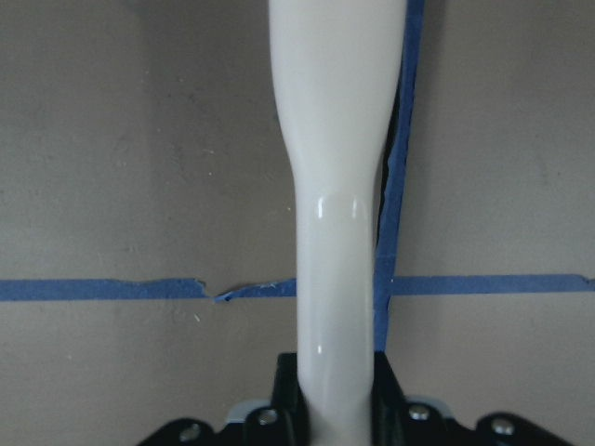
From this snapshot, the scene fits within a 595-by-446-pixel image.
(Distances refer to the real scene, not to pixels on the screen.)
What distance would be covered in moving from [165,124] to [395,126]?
0.10 m

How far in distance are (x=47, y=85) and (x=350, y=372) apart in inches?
5.99

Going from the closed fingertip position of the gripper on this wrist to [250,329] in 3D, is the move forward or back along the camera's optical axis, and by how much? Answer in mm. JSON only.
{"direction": "forward", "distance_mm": 44}

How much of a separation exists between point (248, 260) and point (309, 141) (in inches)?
2.89

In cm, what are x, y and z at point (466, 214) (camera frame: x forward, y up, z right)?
(19.9, 0.3, 7.6)

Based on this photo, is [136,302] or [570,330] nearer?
[136,302]

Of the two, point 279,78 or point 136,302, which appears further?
point 136,302

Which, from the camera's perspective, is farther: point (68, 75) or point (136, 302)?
point (136, 302)

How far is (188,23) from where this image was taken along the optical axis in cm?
16.2

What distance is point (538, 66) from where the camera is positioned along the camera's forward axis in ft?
0.60

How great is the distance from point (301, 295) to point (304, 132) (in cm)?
5.4

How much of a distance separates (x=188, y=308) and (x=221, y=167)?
6.8cm

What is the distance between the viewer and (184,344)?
0.664ft

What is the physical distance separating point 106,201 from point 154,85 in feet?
0.17

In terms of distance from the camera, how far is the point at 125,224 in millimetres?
182

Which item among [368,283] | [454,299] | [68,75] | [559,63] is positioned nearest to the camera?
[368,283]

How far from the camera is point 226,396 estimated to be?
213mm

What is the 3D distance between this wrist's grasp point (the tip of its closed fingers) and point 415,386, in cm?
8.5

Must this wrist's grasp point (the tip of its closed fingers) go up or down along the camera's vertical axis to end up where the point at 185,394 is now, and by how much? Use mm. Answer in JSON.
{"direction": "down", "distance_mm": 25}

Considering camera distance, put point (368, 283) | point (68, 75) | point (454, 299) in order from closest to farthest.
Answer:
1. point (368, 283)
2. point (68, 75)
3. point (454, 299)

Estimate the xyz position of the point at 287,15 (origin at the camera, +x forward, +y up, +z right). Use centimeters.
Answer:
(13.6, 6.5, -0.5)

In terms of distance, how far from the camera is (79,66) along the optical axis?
16.2 cm

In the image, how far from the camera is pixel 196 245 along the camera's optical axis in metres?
0.19

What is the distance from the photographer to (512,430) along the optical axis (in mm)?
102

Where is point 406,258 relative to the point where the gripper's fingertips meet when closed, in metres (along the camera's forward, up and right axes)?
(0.043, 0.042, 0.038)

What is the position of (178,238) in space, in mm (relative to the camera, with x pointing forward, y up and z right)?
(187, -8, -54)

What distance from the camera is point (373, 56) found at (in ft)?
0.45
